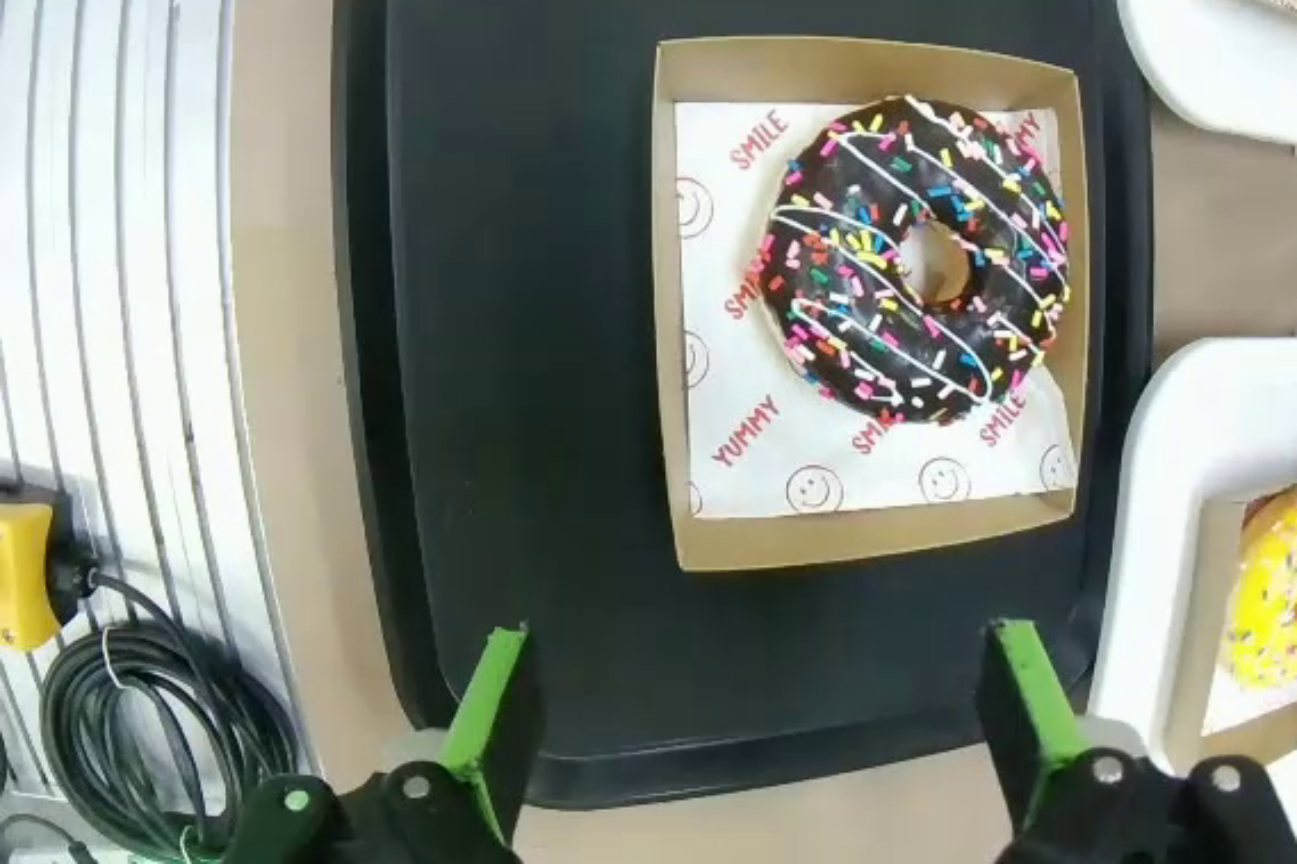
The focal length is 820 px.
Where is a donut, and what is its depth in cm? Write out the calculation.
Pixel: (908, 160)
Opposite edges: (865, 414), (969, 110)
Apparent size = √((969 - 865)² + (414 - 110)²) = 321 px
Actual size ≈ 9.1 cm
Depth = focal length × actual size / apparent size = 820 × 9.1 / 321 = 23.2 cm
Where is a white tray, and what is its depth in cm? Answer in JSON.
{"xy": [1243, 69], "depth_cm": 26.8}
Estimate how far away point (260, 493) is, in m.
0.227
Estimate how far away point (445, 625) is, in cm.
24.7
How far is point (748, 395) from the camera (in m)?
0.248
